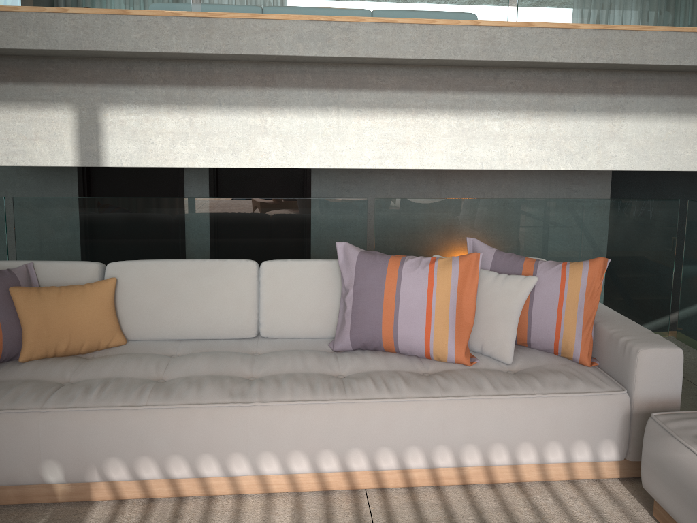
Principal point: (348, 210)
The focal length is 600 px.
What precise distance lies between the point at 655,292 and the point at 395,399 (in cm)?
273

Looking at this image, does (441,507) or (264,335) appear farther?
(264,335)

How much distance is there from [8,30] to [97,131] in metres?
0.63

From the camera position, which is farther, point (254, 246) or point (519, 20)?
point (254, 246)

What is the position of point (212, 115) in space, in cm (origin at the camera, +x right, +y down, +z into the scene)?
(-74, -52, 326)

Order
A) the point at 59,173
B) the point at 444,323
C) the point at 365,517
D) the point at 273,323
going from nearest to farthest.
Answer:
the point at 365,517, the point at 444,323, the point at 273,323, the point at 59,173

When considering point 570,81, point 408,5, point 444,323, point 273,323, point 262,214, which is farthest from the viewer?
point 262,214

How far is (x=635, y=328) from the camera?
8.49ft

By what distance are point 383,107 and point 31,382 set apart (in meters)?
2.14

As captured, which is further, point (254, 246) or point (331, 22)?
point (254, 246)

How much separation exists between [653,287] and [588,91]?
1.61m

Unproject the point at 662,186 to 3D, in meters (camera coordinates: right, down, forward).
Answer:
(4.00, -0.32, 7.67)

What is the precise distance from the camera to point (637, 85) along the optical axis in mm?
3462

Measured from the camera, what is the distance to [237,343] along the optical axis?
9.47 feet

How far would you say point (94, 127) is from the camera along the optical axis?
126 inches

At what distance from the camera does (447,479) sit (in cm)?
238

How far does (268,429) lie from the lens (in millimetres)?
2246

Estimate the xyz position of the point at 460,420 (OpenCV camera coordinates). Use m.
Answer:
(0.43, 0.81, 2.31)

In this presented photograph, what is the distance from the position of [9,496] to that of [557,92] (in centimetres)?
322

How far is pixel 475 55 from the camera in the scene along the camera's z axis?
10.0 feet

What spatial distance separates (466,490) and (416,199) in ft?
6.43

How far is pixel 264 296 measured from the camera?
9.66ft

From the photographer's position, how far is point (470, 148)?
3418mm
